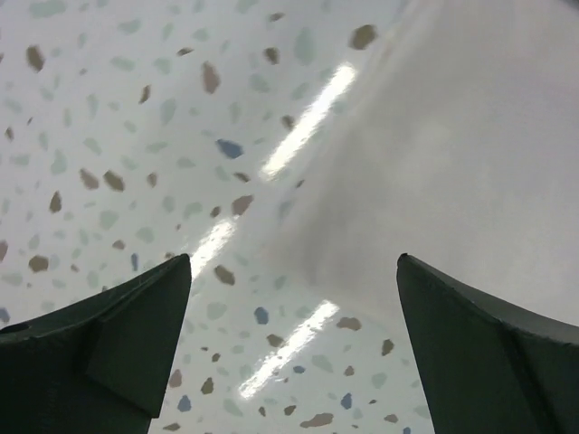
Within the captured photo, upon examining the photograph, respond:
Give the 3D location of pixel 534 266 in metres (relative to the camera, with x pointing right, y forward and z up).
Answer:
(0.173, 0.257, -0.032)

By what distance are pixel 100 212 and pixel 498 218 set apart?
1.029 feet

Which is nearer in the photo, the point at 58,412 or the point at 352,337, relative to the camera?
the point at 58,412

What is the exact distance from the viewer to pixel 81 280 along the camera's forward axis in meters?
0.314

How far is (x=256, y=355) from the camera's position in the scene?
11.99 inches

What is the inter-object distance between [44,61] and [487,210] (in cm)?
35.8

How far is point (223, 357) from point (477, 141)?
265mm

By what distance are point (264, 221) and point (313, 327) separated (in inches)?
3.80

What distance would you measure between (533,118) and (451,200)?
0.074 meters

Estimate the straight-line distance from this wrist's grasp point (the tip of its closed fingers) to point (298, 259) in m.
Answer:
0.133

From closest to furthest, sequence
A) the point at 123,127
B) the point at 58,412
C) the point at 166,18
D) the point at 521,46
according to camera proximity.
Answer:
the point at 58,412, the point at 521,46, the point at 166,18, the point at 123,127

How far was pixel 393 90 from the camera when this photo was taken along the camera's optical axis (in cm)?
24.7

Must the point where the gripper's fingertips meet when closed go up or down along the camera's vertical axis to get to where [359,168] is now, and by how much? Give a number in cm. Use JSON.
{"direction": "up", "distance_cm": 5.7}

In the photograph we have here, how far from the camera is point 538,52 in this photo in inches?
9.03

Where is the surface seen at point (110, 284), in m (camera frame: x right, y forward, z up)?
(-0.164, 0.311, -0.054)

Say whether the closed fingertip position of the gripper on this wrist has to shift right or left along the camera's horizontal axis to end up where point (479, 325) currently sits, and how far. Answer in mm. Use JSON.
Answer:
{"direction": "right", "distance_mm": 45}

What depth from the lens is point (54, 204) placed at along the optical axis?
0.303 m

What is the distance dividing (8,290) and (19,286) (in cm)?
1.3

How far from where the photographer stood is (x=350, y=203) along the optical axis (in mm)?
267

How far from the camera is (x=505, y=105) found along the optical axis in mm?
238

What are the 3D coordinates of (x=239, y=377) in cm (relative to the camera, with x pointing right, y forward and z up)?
(-5.1, 31.1, -13.6)

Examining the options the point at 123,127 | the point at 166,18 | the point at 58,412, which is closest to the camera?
the point at 58,412

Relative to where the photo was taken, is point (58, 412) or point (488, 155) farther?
point (488, 155)

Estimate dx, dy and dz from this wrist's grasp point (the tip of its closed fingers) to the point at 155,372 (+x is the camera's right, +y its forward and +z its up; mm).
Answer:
(-44, -37, -30)

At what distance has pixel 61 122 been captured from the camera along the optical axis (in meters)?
0.287

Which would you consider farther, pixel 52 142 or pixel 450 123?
pixel 52 142

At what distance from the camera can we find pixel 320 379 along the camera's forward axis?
0.300 metres
